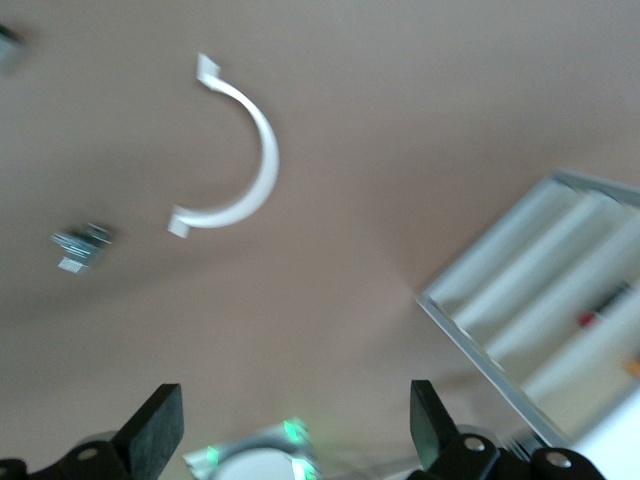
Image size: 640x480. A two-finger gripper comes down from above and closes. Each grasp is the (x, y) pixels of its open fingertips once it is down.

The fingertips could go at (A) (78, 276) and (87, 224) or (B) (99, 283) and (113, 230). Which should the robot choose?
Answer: A

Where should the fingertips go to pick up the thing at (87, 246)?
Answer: [[75, 277], [91, 223]]

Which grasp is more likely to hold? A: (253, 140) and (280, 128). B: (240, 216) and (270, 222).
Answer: A

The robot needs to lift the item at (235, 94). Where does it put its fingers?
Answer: [[253, 165], [284, 173]]

